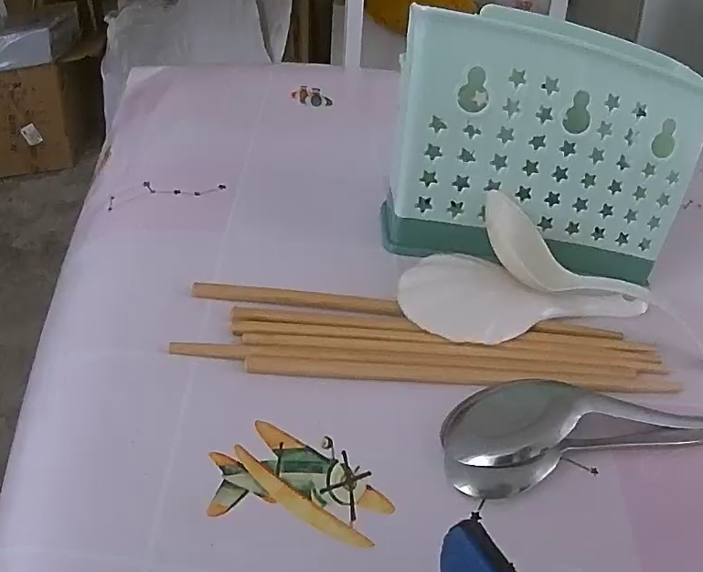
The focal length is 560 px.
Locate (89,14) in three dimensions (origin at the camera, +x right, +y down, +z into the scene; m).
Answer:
(-0.731, -0.864, 1.442)

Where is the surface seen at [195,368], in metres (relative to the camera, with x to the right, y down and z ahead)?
(-0.069, 0.036, 0.240)

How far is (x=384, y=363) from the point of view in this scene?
255 mm

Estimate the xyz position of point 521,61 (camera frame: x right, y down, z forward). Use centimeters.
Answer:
(8.9, -11.2, 25.7)

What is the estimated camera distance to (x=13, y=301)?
0.922 m

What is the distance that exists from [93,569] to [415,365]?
0.162 meters

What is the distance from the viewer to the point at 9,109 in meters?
1.184

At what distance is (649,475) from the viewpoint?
0.229 meters

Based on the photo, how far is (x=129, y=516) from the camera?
0.586 ft

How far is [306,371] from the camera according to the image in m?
0.245

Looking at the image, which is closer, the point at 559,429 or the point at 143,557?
the point at 143,557

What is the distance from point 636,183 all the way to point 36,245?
113.1 cm

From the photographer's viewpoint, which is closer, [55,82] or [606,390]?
[606,390]

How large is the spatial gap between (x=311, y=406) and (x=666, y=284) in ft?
0.918

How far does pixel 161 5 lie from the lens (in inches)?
52.64

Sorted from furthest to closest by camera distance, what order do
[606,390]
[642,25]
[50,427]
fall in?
[642,25]
[606,390]
[50,427]

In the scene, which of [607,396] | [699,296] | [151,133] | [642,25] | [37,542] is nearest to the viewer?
[37,542]

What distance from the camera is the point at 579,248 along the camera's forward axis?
1.070 feet

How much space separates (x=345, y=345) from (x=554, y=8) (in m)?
2.146

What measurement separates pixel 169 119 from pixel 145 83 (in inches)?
5.06

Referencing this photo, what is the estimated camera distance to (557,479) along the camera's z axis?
8.72 inches

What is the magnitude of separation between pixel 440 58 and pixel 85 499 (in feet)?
0.822

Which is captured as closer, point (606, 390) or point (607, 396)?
point (607, 396)
